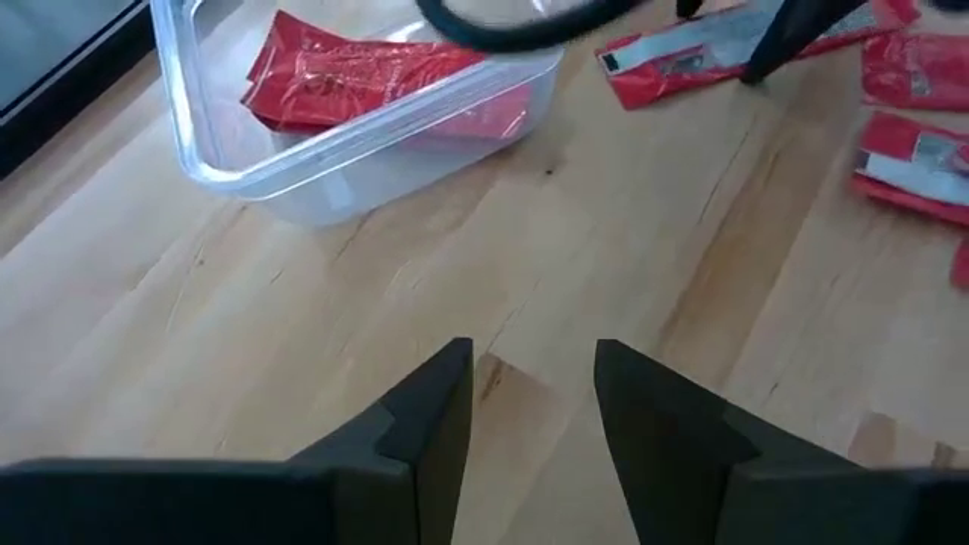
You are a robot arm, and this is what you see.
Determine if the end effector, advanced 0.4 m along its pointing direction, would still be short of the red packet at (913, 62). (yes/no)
No

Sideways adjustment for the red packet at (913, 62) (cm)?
right by 19.8

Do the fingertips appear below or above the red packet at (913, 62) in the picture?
Below

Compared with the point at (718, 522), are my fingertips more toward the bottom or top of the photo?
Top

